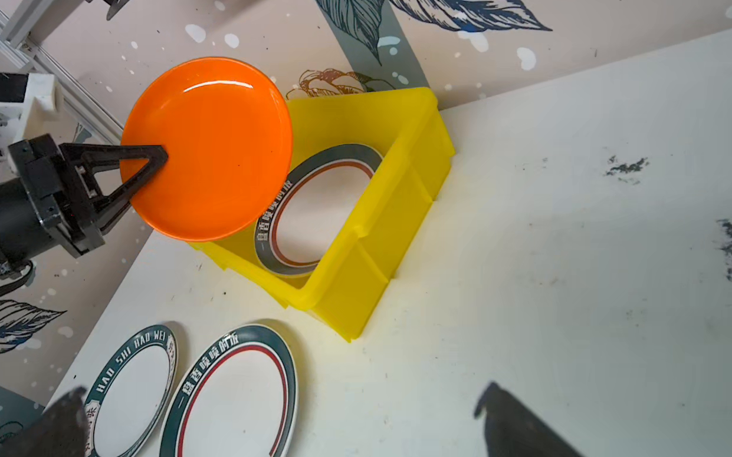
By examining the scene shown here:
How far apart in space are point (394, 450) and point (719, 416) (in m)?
0.192

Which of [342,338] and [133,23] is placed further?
[133,23]

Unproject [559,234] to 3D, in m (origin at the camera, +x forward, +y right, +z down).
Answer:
(0.375, 0.156, 0.002)

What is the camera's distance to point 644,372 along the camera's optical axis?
0.299m

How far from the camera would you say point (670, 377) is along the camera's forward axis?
29.3 cm

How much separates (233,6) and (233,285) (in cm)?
36.8

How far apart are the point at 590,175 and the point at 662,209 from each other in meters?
0.058

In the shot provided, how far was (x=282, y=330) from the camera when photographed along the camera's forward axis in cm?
45.4

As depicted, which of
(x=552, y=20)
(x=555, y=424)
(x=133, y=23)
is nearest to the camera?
(x=555, y=424)

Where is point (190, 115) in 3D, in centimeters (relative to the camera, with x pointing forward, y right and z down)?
(31.9, -15.5, -9.3)

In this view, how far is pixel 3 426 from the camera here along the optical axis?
59.1 centimetres

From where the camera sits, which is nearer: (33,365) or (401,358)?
(401,358)

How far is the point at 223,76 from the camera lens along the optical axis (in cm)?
31.9

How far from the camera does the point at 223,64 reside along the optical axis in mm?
314

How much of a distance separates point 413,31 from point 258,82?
25.8 cm

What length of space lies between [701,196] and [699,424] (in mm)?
154

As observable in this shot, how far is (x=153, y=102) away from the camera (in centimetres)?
31.0

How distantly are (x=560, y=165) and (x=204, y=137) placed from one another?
33.0 cm

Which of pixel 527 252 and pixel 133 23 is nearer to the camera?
pixel 527 252

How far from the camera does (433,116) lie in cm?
41.4

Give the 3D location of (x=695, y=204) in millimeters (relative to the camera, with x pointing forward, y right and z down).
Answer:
(343, 232, -20)

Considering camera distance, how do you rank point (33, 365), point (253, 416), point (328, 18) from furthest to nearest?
1. point (33, 365)
2. point (328, 18)
3. point (253, 416)

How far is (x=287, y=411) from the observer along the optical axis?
1.242 feet
